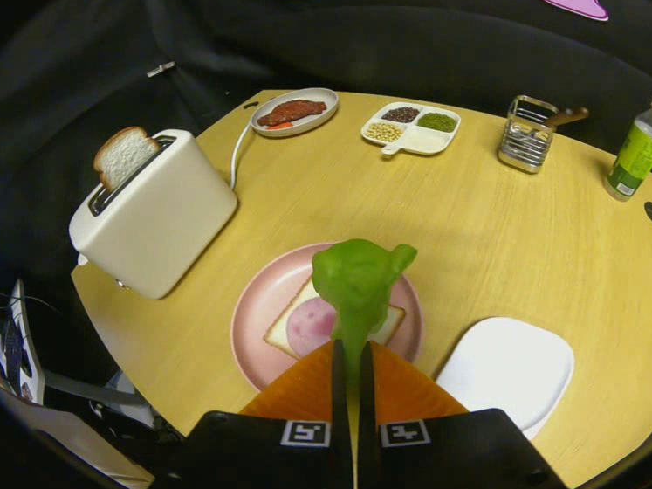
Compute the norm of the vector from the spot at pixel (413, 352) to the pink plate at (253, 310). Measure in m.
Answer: 0.179
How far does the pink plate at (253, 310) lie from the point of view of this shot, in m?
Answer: 0.311
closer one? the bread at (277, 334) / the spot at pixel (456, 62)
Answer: bread at (277, 334)
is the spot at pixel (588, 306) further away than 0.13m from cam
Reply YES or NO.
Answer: YES
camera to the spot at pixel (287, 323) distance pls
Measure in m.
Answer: 0.280
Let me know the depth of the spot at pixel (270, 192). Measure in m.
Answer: 0.448
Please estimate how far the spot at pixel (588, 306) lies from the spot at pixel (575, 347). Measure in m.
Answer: 0.061
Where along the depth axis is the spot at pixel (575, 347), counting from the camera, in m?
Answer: 0.201
